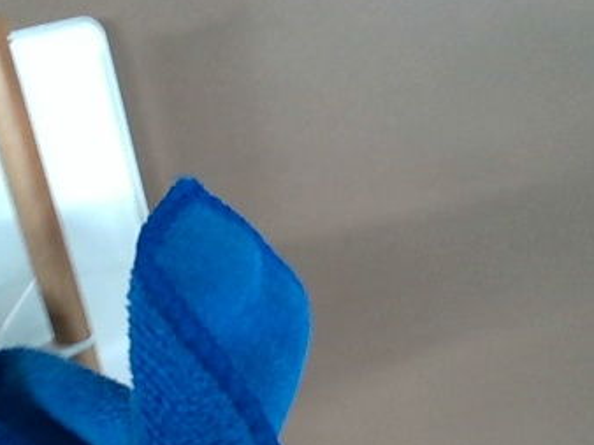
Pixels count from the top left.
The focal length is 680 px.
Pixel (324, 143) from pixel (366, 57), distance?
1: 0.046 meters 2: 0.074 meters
1
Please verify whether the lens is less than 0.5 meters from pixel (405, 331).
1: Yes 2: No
1
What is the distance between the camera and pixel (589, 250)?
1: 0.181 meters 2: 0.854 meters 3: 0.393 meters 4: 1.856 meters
3
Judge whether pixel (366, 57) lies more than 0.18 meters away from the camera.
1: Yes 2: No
1
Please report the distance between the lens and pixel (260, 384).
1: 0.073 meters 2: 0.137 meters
2
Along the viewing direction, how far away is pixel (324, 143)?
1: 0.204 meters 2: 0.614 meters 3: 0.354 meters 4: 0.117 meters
3
